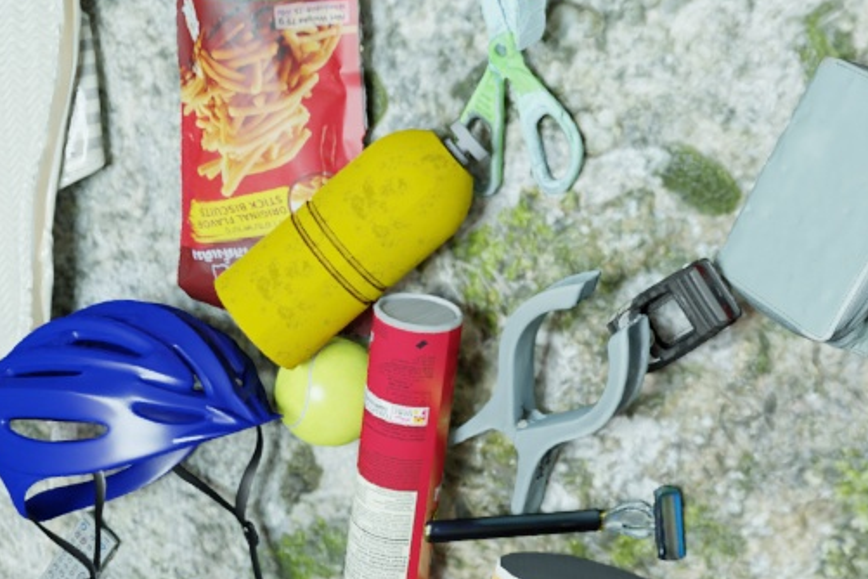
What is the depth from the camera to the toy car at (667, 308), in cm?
84.1
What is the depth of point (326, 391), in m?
0.91
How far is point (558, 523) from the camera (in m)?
0.88
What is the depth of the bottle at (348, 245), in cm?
89.8
